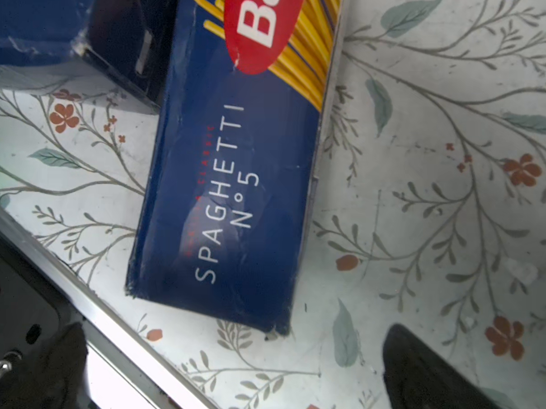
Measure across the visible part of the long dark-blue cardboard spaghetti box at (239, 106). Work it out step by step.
True size ≈ 6.4 cm
Edge pixels: (165, 93), (319, 120)
Size in the image = √((319 - 165)² + (120 - 93)²) = 156 px
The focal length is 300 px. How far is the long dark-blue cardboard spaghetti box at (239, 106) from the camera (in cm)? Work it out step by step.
Distance from the camera = focal length × true size / size in the image = 300 × 6.4 / 156 = 12.3 cm
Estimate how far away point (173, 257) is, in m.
0.12
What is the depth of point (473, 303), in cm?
14.4
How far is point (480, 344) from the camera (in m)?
0.14
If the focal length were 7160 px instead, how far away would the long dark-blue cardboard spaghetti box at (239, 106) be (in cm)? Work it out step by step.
Distance from the camera = focal length × true size / size in the image = 7160 × 6.4 / 156 = 293.7 cm
